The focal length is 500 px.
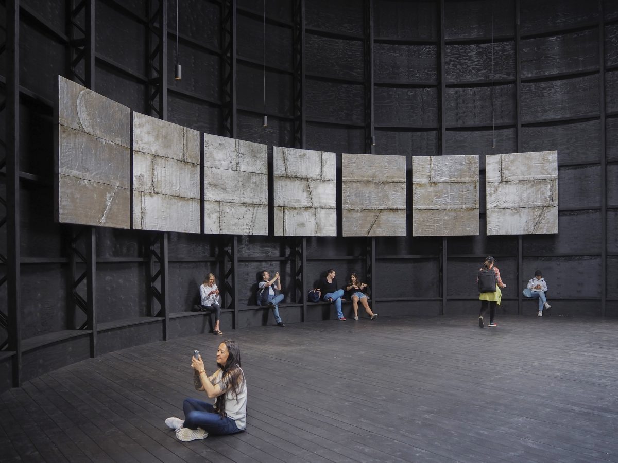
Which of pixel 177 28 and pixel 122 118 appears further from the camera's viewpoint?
pixel 177 28

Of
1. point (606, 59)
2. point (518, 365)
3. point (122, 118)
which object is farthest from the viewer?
point (606, 59)

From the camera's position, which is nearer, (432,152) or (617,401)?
(617,401)

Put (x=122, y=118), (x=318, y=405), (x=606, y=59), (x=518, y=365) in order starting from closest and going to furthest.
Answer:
(x=318, y=405) < (x=518, y=365) < (x=122, y=118) < (x=606, y=59)

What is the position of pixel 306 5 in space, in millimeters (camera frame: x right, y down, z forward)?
(-80, -6359, 14180)

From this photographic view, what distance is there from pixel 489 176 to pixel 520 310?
390cm

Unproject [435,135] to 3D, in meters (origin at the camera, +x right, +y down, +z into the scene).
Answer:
(3.72, -2.83, 14.87)

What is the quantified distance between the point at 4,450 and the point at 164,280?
19.4ft

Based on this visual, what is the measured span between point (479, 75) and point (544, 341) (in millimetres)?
8438

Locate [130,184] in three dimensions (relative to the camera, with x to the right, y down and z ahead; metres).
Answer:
(-3.25, -0.86, 9.20)

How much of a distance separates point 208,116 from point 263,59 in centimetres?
236

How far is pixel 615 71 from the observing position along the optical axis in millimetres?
13641

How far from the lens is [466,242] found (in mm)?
14648

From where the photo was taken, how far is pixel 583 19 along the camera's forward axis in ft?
46.1

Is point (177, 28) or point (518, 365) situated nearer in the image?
point (518, 365)

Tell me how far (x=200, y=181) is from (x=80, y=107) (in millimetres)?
3625

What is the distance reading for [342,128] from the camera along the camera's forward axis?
1444cm

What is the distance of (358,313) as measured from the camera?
13820mm

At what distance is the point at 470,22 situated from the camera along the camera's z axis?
1487 centimetres

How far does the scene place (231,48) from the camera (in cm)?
1213

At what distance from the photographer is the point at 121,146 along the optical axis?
352 inches

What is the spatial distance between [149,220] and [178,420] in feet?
17.7

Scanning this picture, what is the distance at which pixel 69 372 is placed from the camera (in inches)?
288
